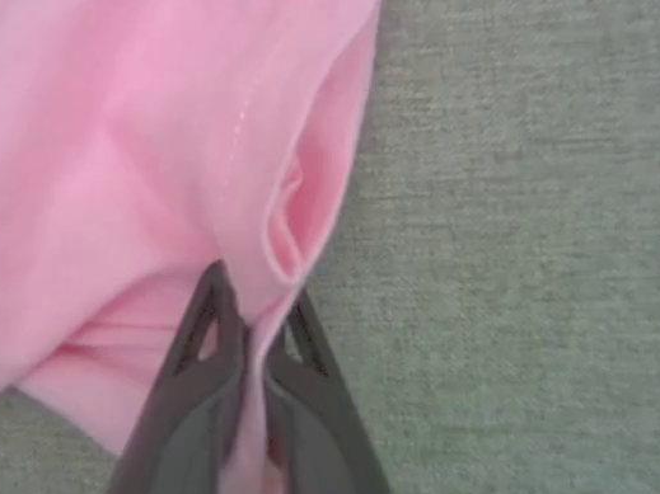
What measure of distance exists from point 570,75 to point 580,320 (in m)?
0.040

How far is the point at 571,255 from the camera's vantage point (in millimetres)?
107

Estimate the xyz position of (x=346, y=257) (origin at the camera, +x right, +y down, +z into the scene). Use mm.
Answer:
(3, 2, 111)

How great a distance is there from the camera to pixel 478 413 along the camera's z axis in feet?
0.353

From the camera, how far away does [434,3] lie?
0.370 ft

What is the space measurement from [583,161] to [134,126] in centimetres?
7.6

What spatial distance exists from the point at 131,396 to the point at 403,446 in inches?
1.83

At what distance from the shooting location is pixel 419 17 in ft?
0.371

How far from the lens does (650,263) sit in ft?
0.349

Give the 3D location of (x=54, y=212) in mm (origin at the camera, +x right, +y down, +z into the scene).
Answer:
(-51, -6, 110)

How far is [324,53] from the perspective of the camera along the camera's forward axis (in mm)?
100

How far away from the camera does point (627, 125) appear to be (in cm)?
10.9

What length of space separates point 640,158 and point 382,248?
4.3cm

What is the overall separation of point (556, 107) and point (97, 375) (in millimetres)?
91

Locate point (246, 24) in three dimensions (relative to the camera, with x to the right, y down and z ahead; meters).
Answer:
(-0.015, -0.039, 0.109)

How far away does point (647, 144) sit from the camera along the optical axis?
0.108 metres

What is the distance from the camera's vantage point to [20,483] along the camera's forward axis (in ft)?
0.380

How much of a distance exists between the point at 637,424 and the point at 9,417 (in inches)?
4.33
